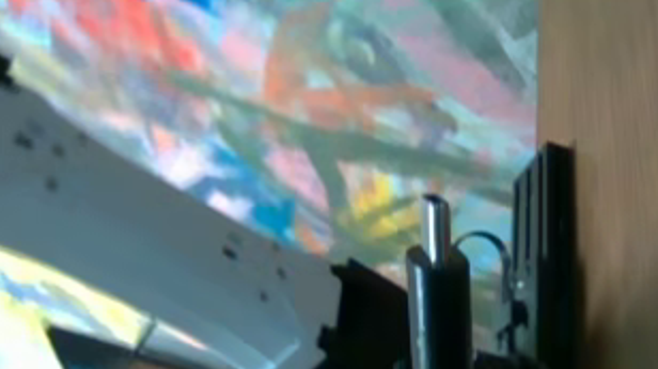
Q1. i need the depth for pixel 276,259
A) 78.7 cm B) 37.6 cm
A1. B

Q2. please estimate depth for pixel 500,154
A) 374.3 cm B) 202.0 cm C) 109.0 cm D) 693.5 cm
A2. C

Q3. What's the straight distance from pixel 276,259 over to pixel 122,246?
A) 7.8 cm B) 15.4 cm C) 30.3 cm D) 59.4 cm
A3. A

Q4. Depth check: is pixel 71,69 in front of pixel 122,246 from the camera's point of view?
A) No B) Yes
A4. A

Q5. Is it the case that pixel 413,214 lies farther from the camera than pixel 20,180?
A) No B) Yes
A5. B

Q6. Estimate the distance from the camera to pixel 52,199.
A) 7.2 cm B) 69.3 cm C) 32.5 cm D) 15.2 cm
A6. C

Q7. I want to know how far pixel 500,154 is from pixel 20,180.
A) 62.2 cm B) 44.3 cm C) 87.4 cm D) 31.5 cm
A7. C

